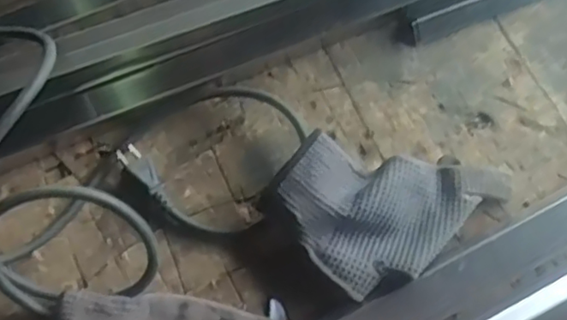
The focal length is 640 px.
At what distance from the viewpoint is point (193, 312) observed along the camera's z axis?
0.503 metres

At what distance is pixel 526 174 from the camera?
21.64 inches

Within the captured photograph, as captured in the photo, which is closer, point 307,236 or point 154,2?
point 307,236

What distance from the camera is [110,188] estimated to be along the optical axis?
538 mm

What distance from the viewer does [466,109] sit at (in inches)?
22.30

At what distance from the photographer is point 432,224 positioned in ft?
1.683

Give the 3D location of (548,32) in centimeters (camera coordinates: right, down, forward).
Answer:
(24.4, -11.8, 58.8)

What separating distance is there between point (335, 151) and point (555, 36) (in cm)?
24.7

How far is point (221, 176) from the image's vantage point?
0.547m

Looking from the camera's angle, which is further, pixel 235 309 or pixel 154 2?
pixel 154 2

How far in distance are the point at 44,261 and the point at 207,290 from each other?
13.6 centimetres

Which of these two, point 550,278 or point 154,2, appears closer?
point 550,278

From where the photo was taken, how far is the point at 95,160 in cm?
54.9

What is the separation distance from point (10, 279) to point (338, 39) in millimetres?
336

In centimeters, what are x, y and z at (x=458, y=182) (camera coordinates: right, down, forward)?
(14.3, 1.8, 52.4)

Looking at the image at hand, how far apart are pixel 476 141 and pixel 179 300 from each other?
11.22 inches

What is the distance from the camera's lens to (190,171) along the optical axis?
54.8 centimetres

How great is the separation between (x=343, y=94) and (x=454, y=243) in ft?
0.520

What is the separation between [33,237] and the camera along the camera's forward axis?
525mm

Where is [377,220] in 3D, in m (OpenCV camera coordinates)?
(0.073, 0.046, 0.496)

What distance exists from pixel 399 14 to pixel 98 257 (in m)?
0.337
